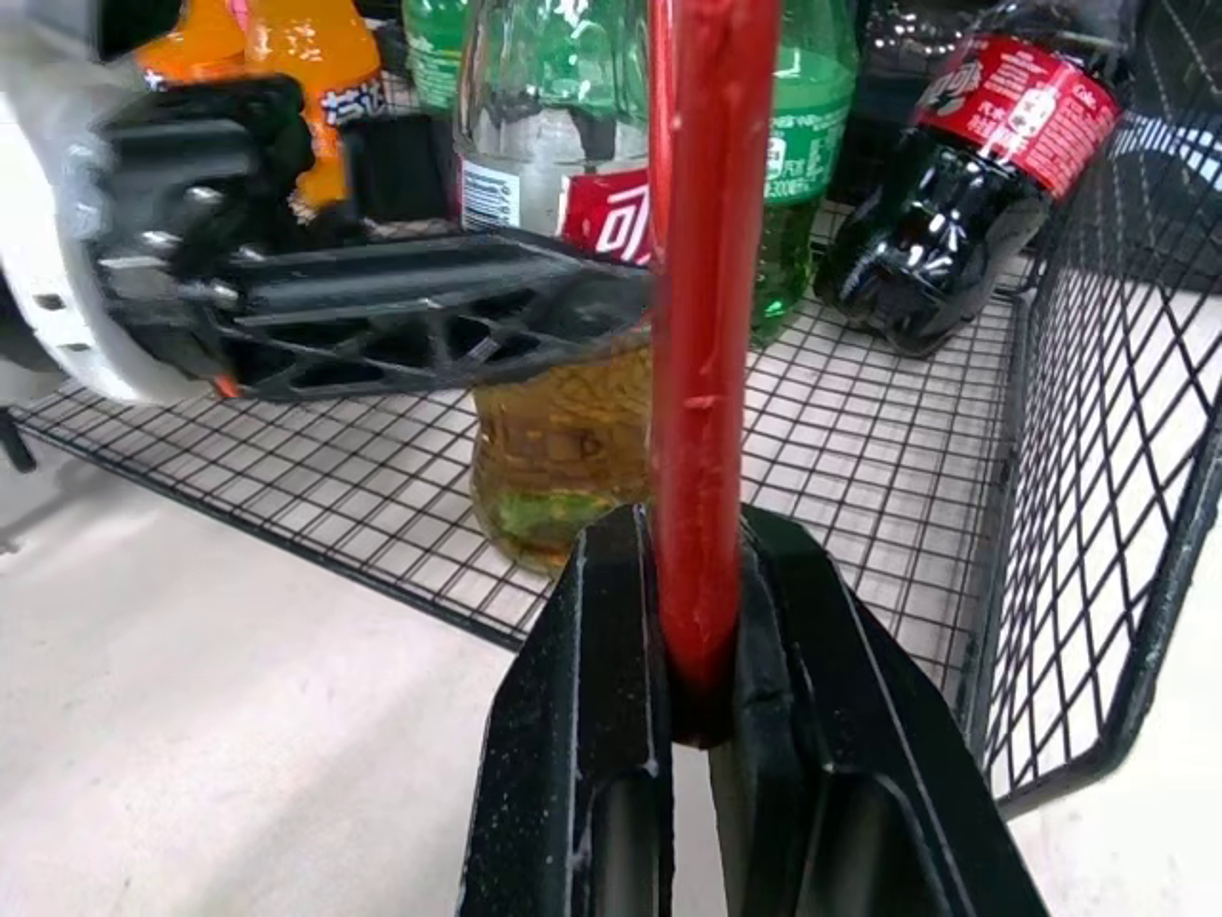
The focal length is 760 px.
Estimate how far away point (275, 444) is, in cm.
25.2
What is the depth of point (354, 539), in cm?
22.0
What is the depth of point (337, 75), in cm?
33.7
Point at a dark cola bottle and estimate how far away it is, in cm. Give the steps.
Position in the image: (965, 161)
Opposite edges: (917, 111), (1052, 205)
Apparent size = √((1052 − 917)² + (205 − 111)²) = 165 px
Physical size ≈ 5.6 cm
Depth = focal length × physical size / apparent size = 760 × 5.6 / 165 = 25.8 cm
